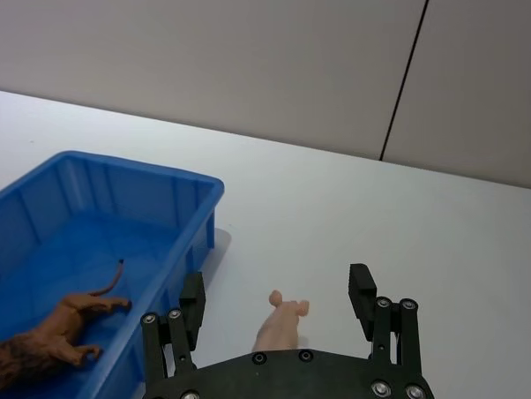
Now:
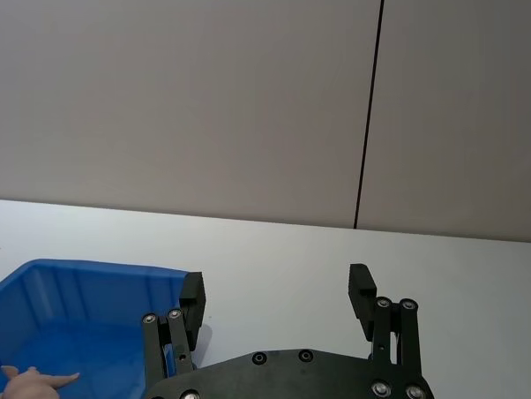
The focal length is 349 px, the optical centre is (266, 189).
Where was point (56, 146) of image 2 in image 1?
[85, 43]
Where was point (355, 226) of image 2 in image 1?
[381, 157]
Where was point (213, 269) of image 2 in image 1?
[235, 182]
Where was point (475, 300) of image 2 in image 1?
[492, 241]
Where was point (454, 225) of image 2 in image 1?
[484, 169]
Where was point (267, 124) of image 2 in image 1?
[306, 38]
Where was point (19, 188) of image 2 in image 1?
[49, 85]
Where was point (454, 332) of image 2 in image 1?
[465, 267]
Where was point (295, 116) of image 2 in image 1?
[336, 33]
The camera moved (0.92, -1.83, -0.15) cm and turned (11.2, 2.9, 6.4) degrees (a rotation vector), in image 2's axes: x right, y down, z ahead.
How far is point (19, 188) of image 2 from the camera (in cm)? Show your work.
Same point in image 1: (49, 85)
Lens distortion: small
Without the rotation = (49, 85) rotated by (-11.2, -2.9, -6.4) degrees = (25, 179)
Shift in y = 179 − 188 = -9 px, too small to triangulate
Estimated depth ≈ 60.1 cm
